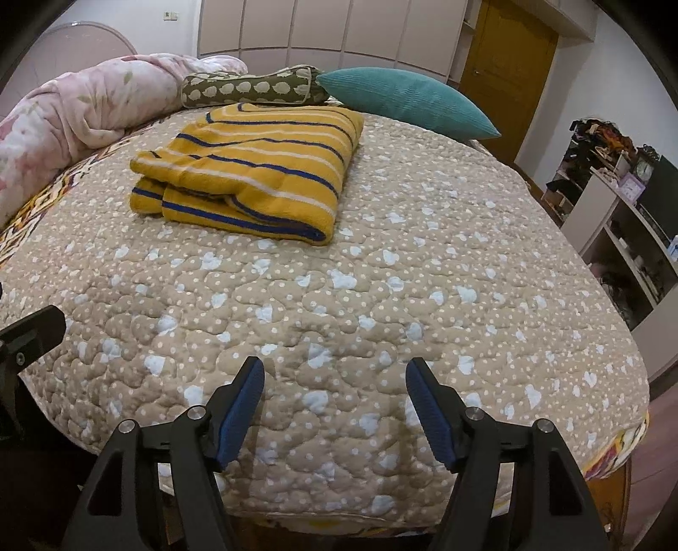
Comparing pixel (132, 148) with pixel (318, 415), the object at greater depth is pixel (132, 148).
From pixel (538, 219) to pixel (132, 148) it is 75 cm.
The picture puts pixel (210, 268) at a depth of 17 cm.
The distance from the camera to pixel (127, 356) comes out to 12 cm.
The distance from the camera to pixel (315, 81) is 48 cm.
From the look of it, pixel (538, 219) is 32 cm from the camera.
